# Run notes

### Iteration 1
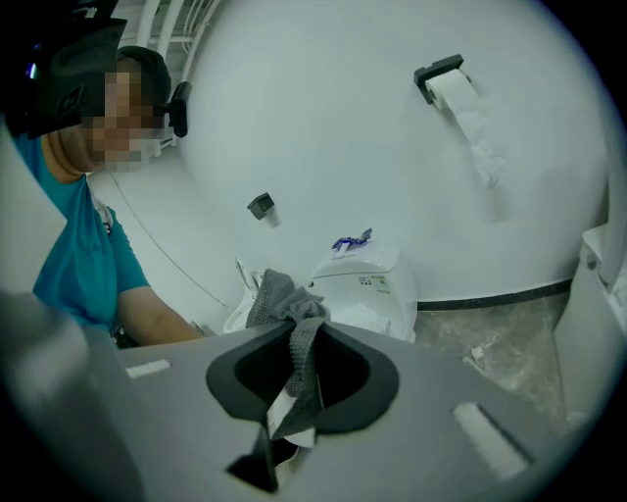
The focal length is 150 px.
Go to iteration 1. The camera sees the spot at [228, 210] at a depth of 134.8 centimeters.
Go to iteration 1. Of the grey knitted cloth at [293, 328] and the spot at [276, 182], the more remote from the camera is the spot at [276, 182].

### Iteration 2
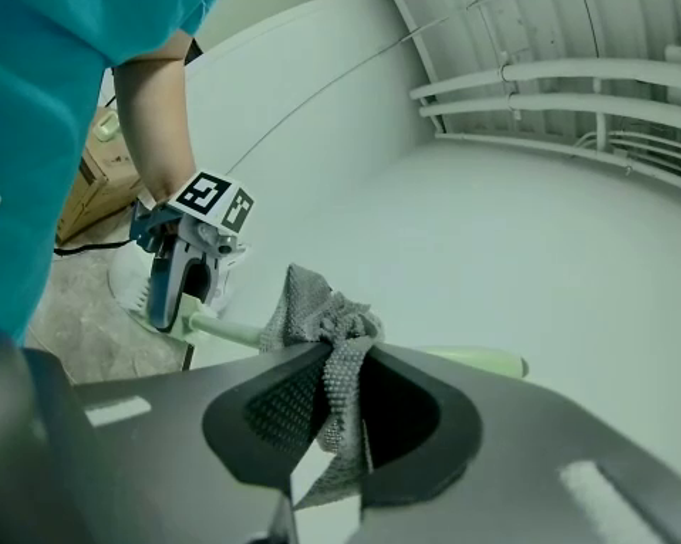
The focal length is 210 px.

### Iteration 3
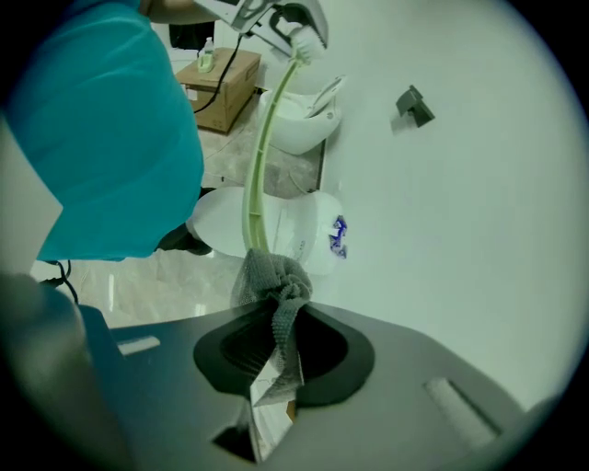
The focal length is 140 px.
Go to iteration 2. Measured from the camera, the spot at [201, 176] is 22.5 centimeters away.
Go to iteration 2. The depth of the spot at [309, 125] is 139.4 centimeters.
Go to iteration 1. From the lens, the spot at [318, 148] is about 62.5 centimeters away.
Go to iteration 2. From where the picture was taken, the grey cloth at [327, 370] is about 10.2 centimeters away.
